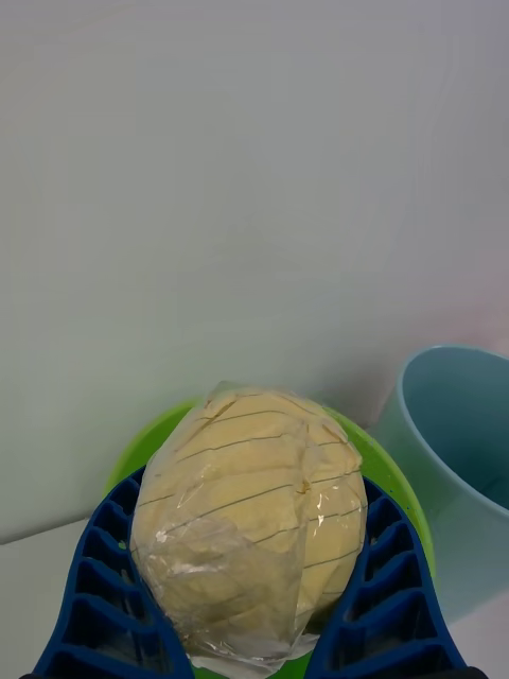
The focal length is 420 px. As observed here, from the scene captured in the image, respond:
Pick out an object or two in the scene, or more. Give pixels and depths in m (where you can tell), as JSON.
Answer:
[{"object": "trash", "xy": [252, 519], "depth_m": 0.086}, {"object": "green bin", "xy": [397, 499]}]

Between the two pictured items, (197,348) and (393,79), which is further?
(197,348)

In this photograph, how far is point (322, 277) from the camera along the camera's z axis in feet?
1.164

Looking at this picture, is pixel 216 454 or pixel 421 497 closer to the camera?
pixel 216 454

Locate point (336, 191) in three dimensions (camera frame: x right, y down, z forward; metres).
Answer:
(0.062, -0.112, 0.310)

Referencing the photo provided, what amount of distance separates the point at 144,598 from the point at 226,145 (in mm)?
246

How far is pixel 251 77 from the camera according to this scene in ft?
0.783

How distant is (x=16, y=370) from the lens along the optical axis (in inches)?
11.46

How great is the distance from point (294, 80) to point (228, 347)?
0.201 m

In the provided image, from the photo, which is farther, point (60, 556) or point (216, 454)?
point (60, 556)

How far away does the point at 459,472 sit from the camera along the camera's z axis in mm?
409

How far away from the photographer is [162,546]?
88 millimetres

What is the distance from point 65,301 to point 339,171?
0.698 feet

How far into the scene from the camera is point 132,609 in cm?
8.9

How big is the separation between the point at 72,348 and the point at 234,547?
0.251m

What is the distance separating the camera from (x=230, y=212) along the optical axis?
0.938 ft

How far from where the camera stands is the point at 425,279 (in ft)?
1.351

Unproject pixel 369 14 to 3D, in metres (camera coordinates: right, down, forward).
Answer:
(0.068, -0.192, 0.242)
